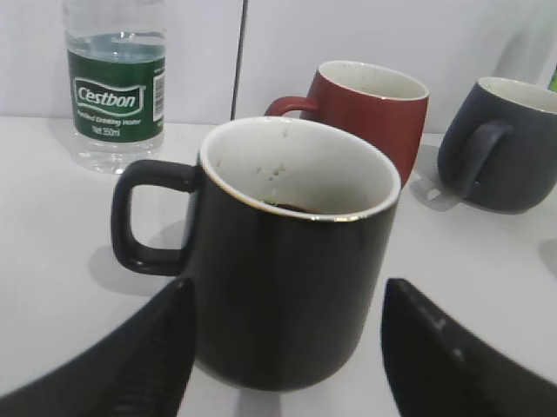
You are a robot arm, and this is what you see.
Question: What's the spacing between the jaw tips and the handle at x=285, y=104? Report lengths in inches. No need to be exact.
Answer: My estimate: 7 inches.

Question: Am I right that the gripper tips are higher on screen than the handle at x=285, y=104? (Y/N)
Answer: N.

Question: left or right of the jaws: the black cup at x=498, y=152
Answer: right

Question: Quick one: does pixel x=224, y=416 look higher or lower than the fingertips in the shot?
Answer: In the shot, pixel x=224, y=416 appears lower than the fingertips.

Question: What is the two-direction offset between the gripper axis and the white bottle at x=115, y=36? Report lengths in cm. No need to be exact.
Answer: Move 10 centimeters to the left and 7 centimeters up.

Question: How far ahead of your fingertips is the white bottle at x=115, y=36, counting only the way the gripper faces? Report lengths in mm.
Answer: 171 millimeters ahead.

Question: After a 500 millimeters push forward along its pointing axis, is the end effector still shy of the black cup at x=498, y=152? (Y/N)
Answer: N.

